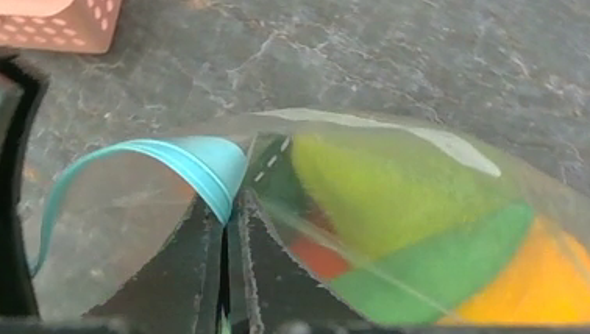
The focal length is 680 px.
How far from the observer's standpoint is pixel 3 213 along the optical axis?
0.148 metres

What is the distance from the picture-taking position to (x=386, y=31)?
1.490ft

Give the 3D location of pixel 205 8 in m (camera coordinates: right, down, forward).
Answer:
(-0.065, -0.113, 0.472)

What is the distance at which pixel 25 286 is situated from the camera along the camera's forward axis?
0.521 feet

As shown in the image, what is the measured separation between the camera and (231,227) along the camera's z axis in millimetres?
120

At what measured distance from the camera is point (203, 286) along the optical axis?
9.1 cm

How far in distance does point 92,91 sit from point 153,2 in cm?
7.9

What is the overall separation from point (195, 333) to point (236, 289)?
0.060 feet

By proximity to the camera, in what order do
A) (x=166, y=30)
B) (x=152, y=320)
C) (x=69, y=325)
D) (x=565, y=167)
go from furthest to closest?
(x=166, y=30) > (x=565, y=167) > (x=152, y=320) > (x=69, y=325)

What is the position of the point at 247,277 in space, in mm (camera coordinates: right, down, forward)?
(-7, 15, 95)

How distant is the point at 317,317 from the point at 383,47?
15.20 inches

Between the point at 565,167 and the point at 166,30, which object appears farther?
the point at 166,30

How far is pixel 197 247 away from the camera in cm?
10.5

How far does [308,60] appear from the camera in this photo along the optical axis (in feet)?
1.485

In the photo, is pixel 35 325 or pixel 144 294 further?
pixel 144 294

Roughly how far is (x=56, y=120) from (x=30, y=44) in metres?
0.059

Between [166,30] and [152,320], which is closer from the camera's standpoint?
[152,320]

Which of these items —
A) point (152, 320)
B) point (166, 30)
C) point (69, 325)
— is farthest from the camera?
point (166, 30)

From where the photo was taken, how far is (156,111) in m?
0.452

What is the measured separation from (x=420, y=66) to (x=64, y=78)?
246 mm

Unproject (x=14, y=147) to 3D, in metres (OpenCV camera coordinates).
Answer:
(-0.064, -0.004, 0.149)

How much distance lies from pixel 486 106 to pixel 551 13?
0.079 meters

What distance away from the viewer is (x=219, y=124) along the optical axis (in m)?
0.443
